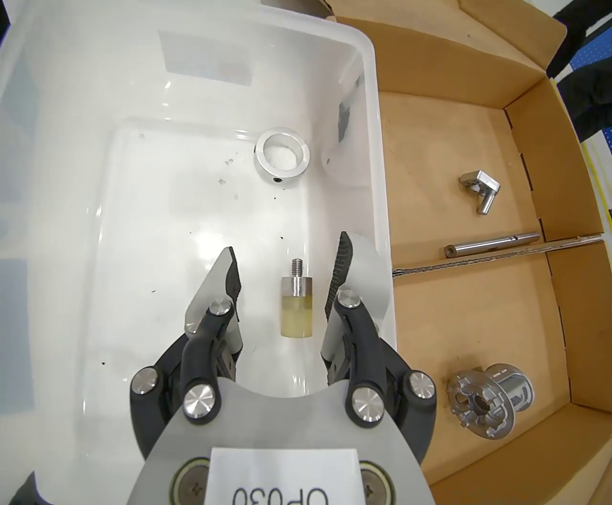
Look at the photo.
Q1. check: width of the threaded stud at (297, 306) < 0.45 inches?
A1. No

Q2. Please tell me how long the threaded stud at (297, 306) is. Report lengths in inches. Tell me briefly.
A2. Roughly 2.4 inches at its longest.

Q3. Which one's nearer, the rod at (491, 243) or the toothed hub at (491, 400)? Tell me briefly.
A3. Pretty sure it's the toothed hub.

